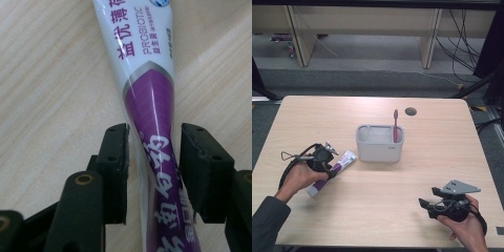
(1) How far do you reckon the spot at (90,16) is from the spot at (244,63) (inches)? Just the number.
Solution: 3.8
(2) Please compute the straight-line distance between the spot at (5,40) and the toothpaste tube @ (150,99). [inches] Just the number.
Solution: 4.4
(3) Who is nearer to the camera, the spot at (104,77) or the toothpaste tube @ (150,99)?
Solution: toothpaste tube @ (150,99)
